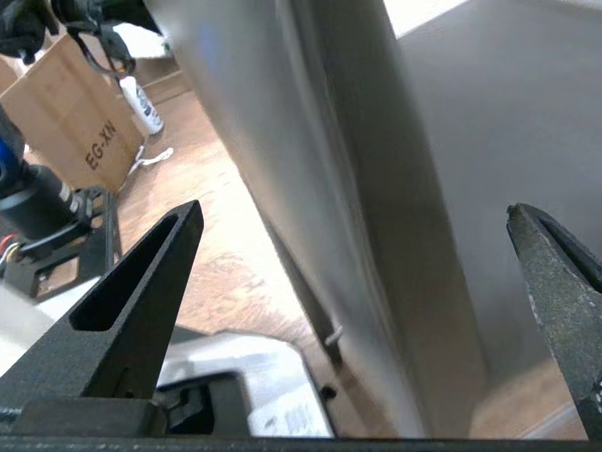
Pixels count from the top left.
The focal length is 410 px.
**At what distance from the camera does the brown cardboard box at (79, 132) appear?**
4.9 feet.

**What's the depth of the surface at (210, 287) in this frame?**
Maybe 3.8 feet.

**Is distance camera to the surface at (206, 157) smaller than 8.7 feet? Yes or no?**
yes

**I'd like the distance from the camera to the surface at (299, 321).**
I'd estimate 3.2 feet.

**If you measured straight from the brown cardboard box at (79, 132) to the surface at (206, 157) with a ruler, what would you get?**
roughly 1.5 feet

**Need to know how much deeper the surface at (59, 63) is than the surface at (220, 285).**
About 1.0 feet further away.

